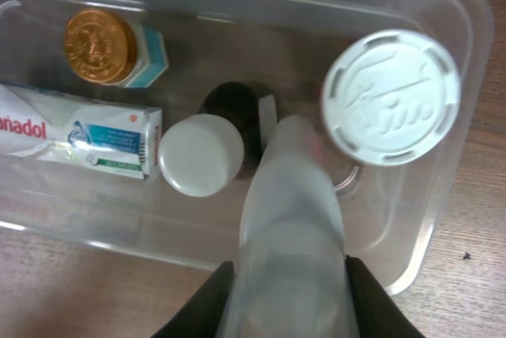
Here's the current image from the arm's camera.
Query: Please work out how wide the large white lid is. Use mm. No need to be exact. Tell me briefly.
Result: About 35 millimeters, judging by the image.
Query: Which is the more distant of the large white lid and the white Panadol box? Tell me briefly.
Result: The farther one is the white Panadol box.
Query: farther from camera: the gold-capped bottle or the pale tube? Tell me briefly.
Result: That's the gold-capped bottle.
